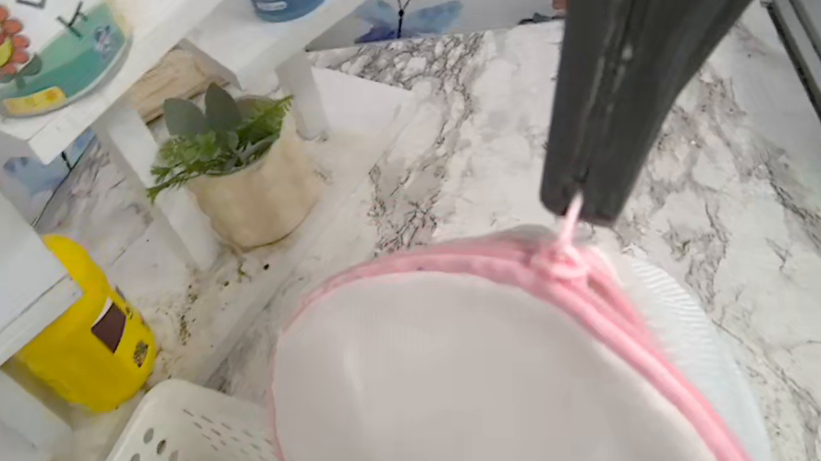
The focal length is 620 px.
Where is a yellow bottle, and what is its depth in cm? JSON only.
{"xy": [90, 357], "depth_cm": 40.8}
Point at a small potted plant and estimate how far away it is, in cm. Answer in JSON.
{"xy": [250, 176], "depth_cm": 46.9}
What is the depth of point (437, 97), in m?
0.62
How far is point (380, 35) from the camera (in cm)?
77.2
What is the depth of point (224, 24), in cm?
48.1
